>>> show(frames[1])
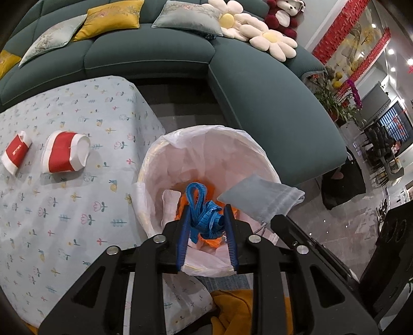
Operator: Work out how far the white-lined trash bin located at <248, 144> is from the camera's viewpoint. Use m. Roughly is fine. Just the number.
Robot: 0.30
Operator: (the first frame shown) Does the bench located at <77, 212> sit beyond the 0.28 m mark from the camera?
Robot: No.
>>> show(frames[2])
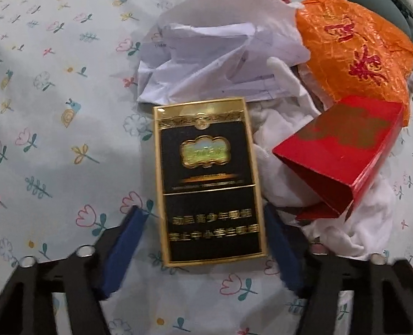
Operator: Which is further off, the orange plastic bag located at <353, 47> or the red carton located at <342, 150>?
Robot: orange plastic bag
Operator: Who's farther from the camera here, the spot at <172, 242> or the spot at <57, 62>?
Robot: spot at <57, 62>
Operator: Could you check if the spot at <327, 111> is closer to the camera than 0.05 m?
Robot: No.
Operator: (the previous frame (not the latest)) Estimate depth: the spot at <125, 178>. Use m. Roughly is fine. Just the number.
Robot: 0.22
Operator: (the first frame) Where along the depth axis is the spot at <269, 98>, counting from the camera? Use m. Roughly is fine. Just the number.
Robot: 0.56
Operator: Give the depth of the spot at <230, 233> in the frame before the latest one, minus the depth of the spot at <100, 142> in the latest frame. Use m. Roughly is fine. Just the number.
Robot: -0.04
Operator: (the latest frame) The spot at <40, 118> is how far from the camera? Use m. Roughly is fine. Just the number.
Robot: 0.12
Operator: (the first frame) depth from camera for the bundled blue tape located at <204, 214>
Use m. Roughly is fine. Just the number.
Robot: 0.12
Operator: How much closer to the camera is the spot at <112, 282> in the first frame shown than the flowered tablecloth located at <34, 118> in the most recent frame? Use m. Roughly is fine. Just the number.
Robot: 0.08
